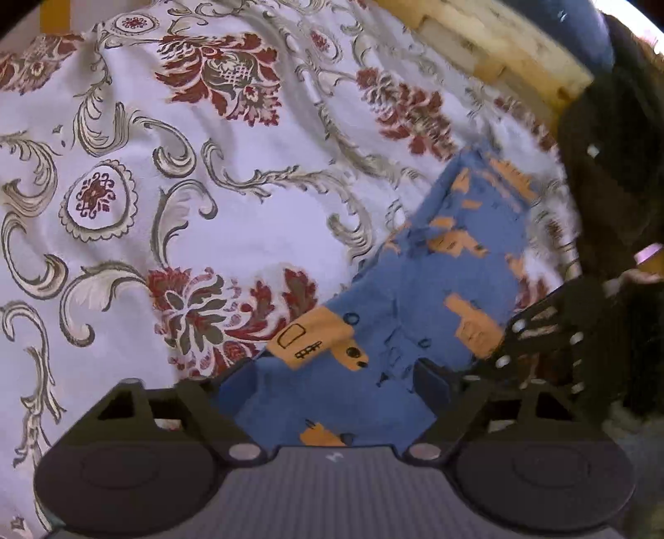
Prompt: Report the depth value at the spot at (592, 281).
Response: Roughly 0.179 m

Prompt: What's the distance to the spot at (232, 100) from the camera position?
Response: Roughly 0.266 m

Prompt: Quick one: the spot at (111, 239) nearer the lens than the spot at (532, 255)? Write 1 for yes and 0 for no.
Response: 1

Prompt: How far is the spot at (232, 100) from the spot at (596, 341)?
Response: Roughly 0.403 m

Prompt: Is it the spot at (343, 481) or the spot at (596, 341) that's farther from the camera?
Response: The spot at (596, 341)

